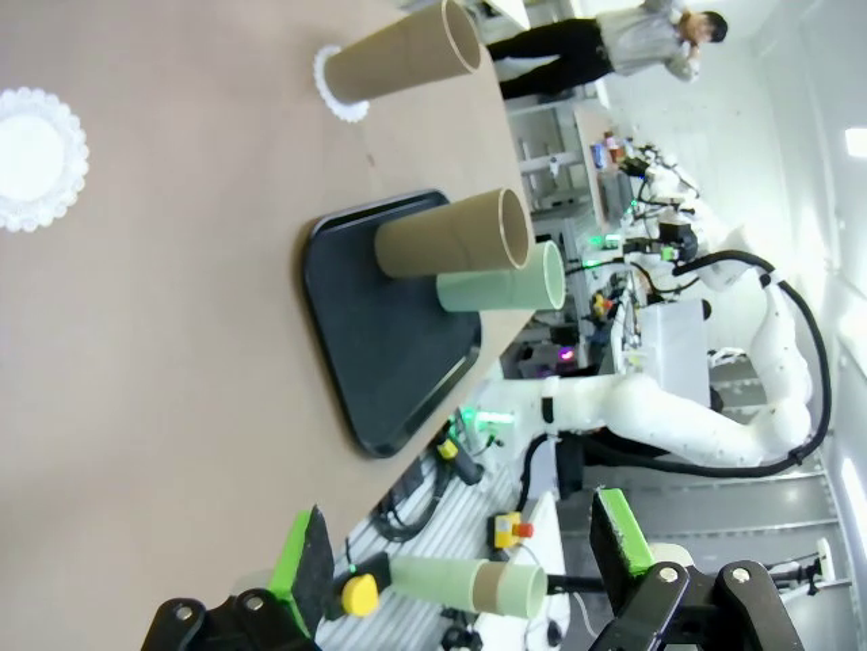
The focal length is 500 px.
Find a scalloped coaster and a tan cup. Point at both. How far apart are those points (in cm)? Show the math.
Scalloped coaster: pixel (351, 111), depth: about 53.0 cm
Tan cup: pixel (454, 238), depth: about 49.2 cm
Offset across the image: about 19.8 cm
Depth offset = 53.0 - 49.2 = 3.8 cm
Total distance = sqrt(offset across the image^2 + depth offset^2) = sqrt(19.8^2 + 3.8^2) = 20.2 cm
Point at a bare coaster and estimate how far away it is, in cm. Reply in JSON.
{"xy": [34, 155], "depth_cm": 22.8}
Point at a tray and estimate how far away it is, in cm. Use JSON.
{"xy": [394, 368], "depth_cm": 57.2}
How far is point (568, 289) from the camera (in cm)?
242.7
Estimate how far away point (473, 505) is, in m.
1.04
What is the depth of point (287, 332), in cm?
43.1
